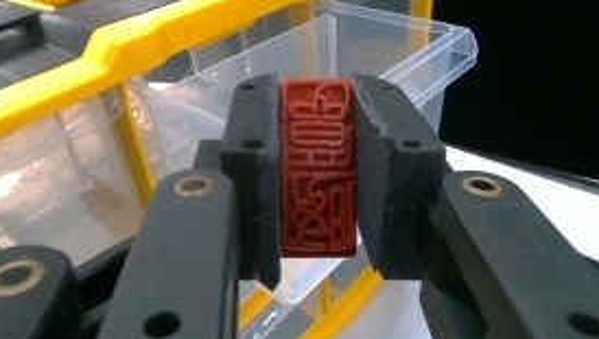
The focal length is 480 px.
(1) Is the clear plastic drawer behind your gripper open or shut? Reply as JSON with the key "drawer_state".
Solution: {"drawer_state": "open"}
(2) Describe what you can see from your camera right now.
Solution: My dark gripper jaws are closed on a red block with raised carved patterns on its face. Behind it is a yellow-framed storage unit with clear plastic drawers, one of which is pulled out. There is a white surface below and a black area at the upper right.
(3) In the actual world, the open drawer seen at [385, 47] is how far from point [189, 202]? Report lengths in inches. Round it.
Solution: 7 in
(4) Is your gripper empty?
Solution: No, it is holding something.
